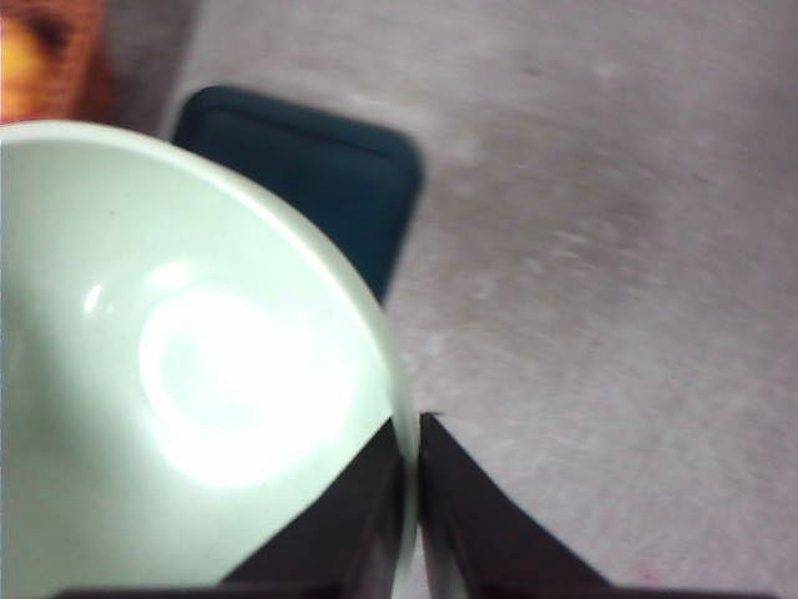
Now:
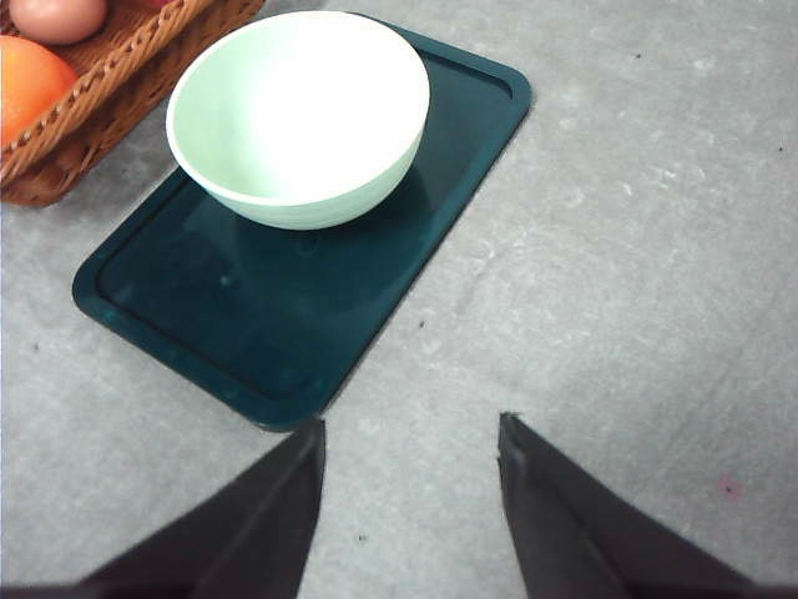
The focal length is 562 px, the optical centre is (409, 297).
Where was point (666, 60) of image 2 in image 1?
[566, 73]
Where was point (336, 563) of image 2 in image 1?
out of view
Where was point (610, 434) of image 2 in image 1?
hidden
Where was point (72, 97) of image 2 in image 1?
out of view
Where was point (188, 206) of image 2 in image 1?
hidden
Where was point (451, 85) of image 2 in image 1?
[336, 166]
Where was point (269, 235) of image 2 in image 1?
hidden
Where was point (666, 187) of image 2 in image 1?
[575, 256]
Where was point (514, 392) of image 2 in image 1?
hidden
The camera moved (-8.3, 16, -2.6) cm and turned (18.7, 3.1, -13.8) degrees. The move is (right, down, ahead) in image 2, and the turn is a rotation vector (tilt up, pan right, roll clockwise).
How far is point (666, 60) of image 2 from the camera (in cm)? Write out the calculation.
Match in image 1: (566, 73)
Lens distortion: small
Corrected for the turn = (566, 73) rotated by (-18.7, -3.1, 13.8) degrees = (549, 304)
Shift in y = 304 - 60 = 244 px
Pixels from centre = 304 - 297 = 7 px
Depth = (focal length * move down - pixels from centre * move ahead) / shift = (562 * 16 - 7 * (-2.6)) / 244 = (8992 - (-18.2)) / 244 = 9010.2 / 244 = 36.9 cm
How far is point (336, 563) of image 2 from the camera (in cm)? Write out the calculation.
Match in image 1: out of view, so can't triangulate
Depth ≈ 24.6 cm
